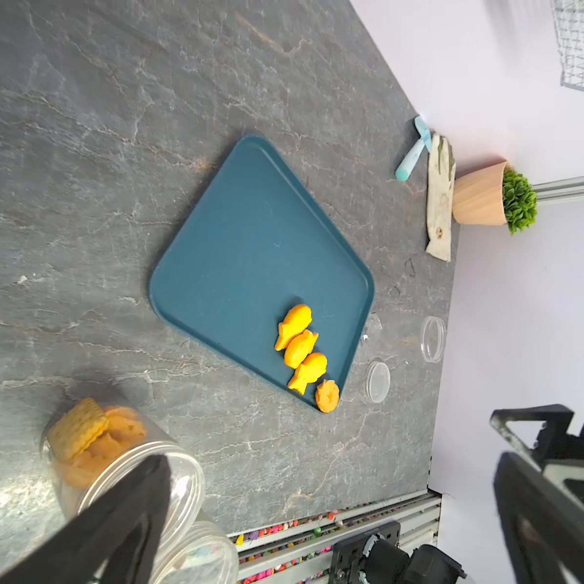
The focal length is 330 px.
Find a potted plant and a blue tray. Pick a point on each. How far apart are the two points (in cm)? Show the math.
Potted plant: pixel (493, 195), depth ≈ 71.4 cm
Blue tray: pixel (260, 254), depth ≈ 37.7 cm
Offset in the image plane ≈ 46.8 cm
Depth offset = 71.4 − 37.7 = 33.7 cm
Total distance = √(offset in the image plane² + depth offset²) = √(46.8² + 33.7²) = 57.7 cm
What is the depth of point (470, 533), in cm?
72.6
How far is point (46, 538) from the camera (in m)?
0.24
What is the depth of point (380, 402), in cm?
57.5
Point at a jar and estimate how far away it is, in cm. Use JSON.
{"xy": [120, 432], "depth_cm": 23.1}
